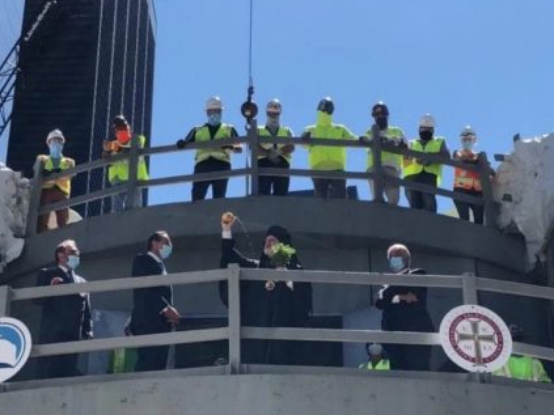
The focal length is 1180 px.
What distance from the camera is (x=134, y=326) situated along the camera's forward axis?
944 centimetres

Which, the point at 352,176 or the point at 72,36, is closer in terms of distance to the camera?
the point at 352,176

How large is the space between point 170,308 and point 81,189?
152ft

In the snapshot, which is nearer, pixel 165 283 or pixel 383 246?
pixel 165 283

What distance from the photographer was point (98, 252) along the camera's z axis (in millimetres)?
13062

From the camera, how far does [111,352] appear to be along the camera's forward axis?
1125cm

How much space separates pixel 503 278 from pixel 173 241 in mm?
3733

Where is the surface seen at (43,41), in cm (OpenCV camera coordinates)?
(-1253, -894, 6301)

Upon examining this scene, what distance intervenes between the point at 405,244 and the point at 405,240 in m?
0.05

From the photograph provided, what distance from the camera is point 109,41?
73698mm

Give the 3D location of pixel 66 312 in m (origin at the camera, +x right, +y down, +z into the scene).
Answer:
(-1.73, 0.86, 9.62)

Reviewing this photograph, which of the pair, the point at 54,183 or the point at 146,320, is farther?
the point at 54,183

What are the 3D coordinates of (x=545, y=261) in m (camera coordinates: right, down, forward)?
(2.96, 0.59, 13.01)

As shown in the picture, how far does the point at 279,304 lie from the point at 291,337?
4.23ft

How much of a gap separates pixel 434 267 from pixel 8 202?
4.96 meters

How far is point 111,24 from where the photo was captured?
7457 centimetres

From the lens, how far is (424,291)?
9.55m

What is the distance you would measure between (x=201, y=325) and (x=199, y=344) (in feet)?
0.99

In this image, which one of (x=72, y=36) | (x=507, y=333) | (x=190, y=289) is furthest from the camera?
(x=72, y=36)

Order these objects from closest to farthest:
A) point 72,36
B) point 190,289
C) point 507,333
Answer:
point 507,333 → point 190,289 → point 72,36

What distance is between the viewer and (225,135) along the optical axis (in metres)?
13.5

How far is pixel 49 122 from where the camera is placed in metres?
62.5

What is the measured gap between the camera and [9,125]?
57.4m
